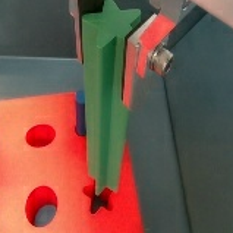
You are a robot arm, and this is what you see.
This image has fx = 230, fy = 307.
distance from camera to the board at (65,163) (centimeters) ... 27
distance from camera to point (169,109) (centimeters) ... 39
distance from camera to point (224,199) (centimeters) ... 28
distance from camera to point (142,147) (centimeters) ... 35
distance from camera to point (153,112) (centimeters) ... 38
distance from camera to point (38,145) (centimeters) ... 31
